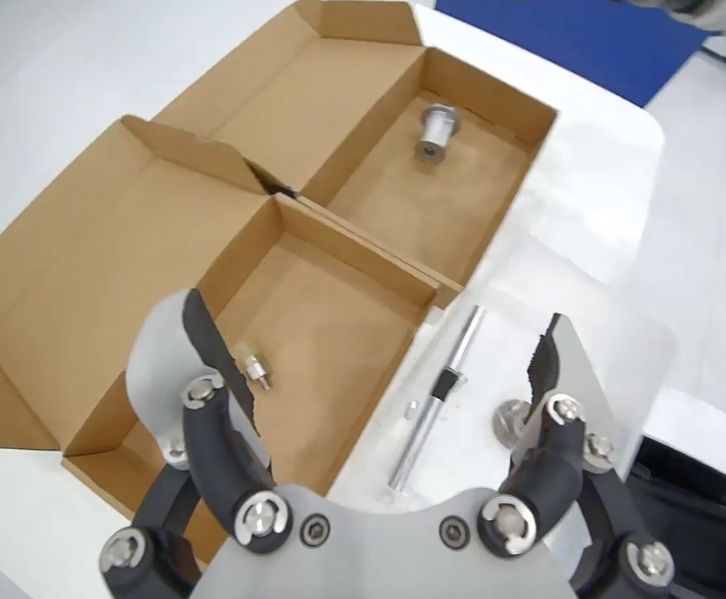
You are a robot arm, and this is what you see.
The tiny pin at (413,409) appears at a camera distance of 0.363 metres.
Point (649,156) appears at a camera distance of 0.502 metres.
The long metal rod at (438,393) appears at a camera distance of 0.354 metres.
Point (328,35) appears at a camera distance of 0.551 metres.
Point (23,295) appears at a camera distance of 0.373 metres.
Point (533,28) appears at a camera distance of 0.772 metres.
